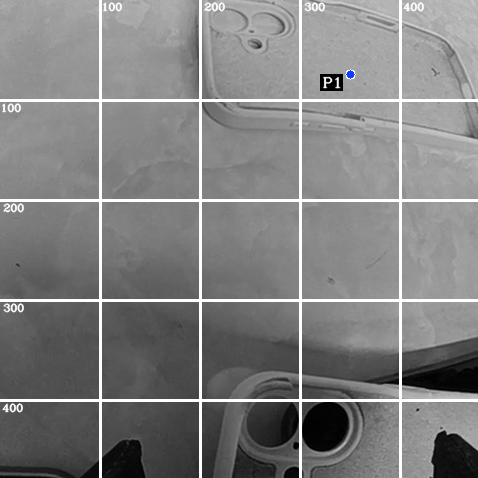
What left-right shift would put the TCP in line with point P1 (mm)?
31 millimetres to the right
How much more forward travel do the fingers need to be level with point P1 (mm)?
131 millimetres
